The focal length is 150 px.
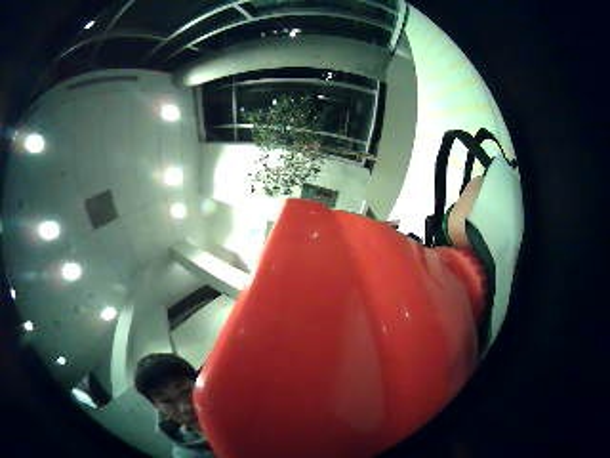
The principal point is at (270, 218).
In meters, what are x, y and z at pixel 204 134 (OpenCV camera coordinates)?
(-1.899, -2.451, 3.685)

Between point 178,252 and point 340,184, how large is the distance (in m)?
4.320

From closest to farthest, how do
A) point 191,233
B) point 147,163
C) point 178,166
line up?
point 147,163
point 178,166
point 191,233

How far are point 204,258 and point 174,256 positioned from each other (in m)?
0.998

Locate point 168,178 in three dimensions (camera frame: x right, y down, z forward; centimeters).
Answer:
(-253.7, -101.2, 314.3)

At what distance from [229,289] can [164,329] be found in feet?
8.219

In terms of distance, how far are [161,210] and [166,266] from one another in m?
1.570

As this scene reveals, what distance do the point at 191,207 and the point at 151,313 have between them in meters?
3.390

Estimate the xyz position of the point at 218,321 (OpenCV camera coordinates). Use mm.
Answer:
(-1588, 3132, 3754)

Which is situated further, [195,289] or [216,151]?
[195,289]

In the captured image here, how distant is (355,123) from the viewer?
120.34 inches

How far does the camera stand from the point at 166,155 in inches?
115.37

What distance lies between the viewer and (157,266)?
317.4 centimetres

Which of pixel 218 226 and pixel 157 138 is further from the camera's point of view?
pixel 218 226

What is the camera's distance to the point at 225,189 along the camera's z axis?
12.546 ft

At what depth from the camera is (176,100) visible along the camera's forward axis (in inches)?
103.26

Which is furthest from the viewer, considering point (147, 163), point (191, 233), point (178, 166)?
point (191, 233)

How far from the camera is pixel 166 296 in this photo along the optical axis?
11.382 feet

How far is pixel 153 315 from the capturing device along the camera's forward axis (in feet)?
9.691

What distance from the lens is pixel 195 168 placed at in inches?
150.78

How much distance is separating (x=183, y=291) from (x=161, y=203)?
9.640 feet

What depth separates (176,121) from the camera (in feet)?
9.369

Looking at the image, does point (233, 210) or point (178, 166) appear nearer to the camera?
point (178, 166)
